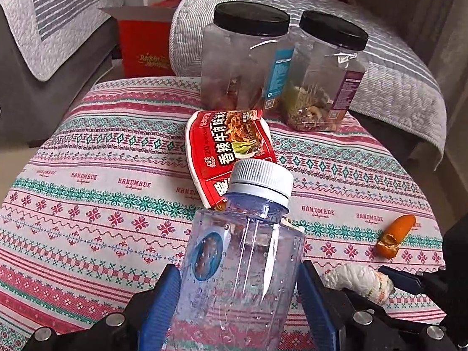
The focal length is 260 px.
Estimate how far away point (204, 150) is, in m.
0.259
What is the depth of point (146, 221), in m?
0.257
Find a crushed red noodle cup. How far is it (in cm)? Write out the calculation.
Pixel: (219, 138)
Endpoints: (188, 165), (272, 144)
Span in the image = sqrt((272 - 188)^2 + (165 - 144)^2) = 87 px
Real span ≈ 8.6 cm
Depth = focal length * real span / span in the image = 260 * 8.6 / 87 = 25.7 cm
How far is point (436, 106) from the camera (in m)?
0.368
